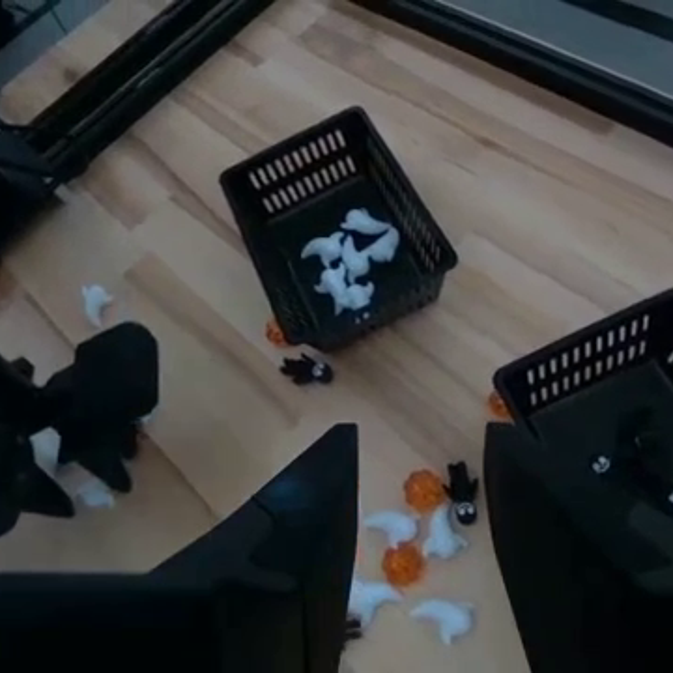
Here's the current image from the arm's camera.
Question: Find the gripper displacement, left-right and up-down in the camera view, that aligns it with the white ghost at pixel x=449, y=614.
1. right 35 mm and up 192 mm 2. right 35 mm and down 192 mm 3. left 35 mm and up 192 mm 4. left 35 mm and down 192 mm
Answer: 2

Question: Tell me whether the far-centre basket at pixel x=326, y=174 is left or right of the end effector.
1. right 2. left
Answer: 2

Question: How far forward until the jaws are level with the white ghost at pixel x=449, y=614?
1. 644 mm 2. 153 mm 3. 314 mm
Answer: 2

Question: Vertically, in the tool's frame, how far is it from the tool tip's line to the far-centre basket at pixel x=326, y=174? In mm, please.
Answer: up 8 mm

